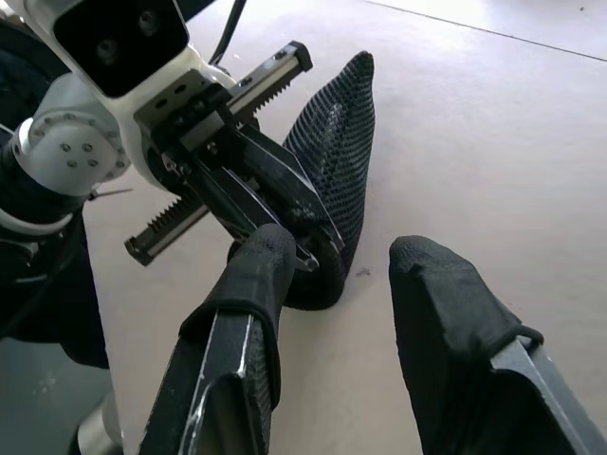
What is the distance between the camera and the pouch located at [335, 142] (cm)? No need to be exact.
About 20 centimetres

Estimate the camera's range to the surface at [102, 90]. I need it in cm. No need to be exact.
About 15 centimetres

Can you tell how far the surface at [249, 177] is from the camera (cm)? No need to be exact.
About 15 centimetres

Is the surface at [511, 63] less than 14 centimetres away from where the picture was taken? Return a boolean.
False

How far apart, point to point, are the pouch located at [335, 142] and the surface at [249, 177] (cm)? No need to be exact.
About 7 centimetres

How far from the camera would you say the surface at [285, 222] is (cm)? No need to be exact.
About 14 centimetres

